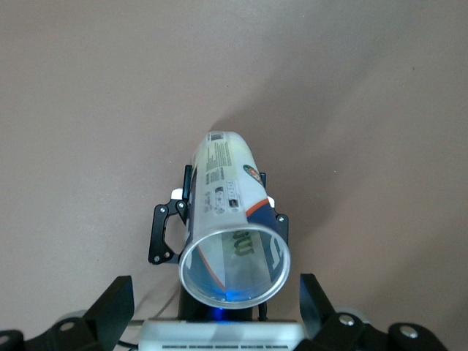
Prompt: Please say if the can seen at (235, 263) is on the left or right of the tool. Format: JSON
Response: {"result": "right"}

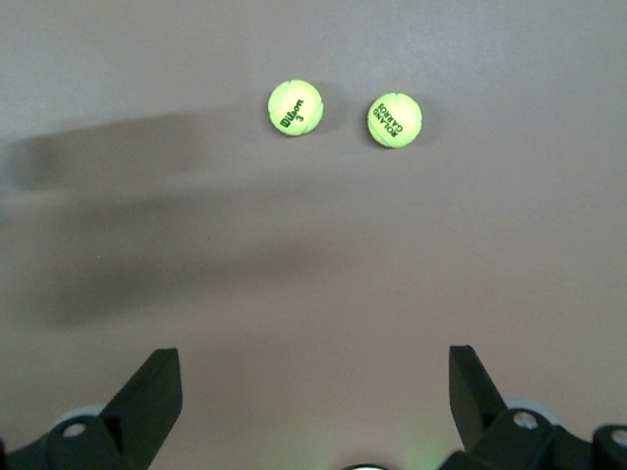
Prompt: Please say if the yellow-green tennis ball seen at (393, 112) is on the left or right of the tool. Format: JSON
Response: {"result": "right"}

